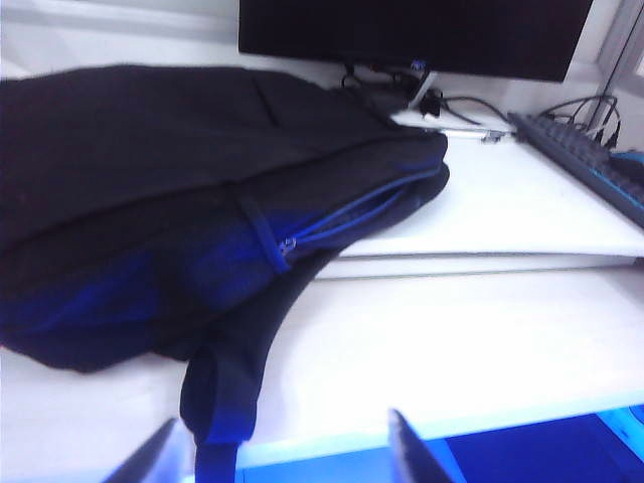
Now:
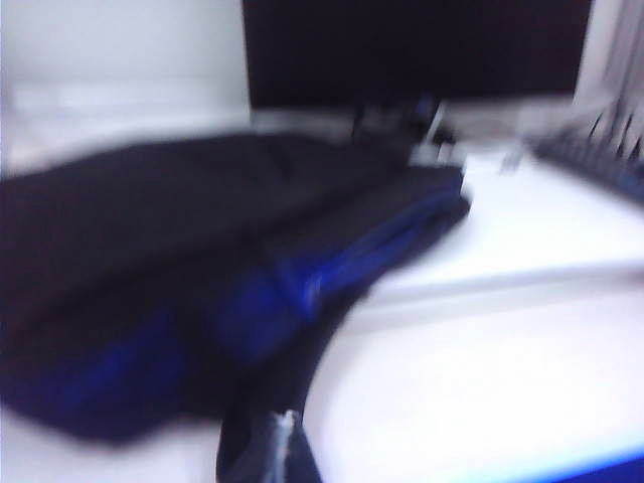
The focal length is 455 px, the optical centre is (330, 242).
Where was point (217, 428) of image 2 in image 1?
[184, 366]
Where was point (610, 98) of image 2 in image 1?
[595, 84]
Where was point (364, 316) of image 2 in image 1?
[333, 274]
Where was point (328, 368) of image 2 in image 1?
[294, 320]
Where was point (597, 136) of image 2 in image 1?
[576, 123]
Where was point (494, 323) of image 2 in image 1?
[453, 293]
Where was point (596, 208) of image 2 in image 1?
[563, 194]
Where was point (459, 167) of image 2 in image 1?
[444, 137]
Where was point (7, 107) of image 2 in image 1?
out of view
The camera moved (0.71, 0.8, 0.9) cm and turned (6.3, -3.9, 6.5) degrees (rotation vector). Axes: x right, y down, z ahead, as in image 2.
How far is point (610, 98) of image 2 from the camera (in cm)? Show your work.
Same point in image 1: (595, 84)
Lens distortion: small
With the camera's turn undone = (595, 84) rotated by (-6.3, 3.9, -6.5) degrees = (610, 102)
Disparity in y = 102 - 98 = 4 px, too small to triangulate
Depth ≈ 90.9 cm
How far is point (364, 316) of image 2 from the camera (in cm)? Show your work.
Same point in image 1: (333, 274)
Lens distortion: small
With the camera's turn undone = (333, 274) rotated by (-6.3, 3.9, -6.5) degrees = (371, 323)
Disparity in x = 371 - 364 = 7 px, too small to triangulate
Depth ≈ 43.2 cm
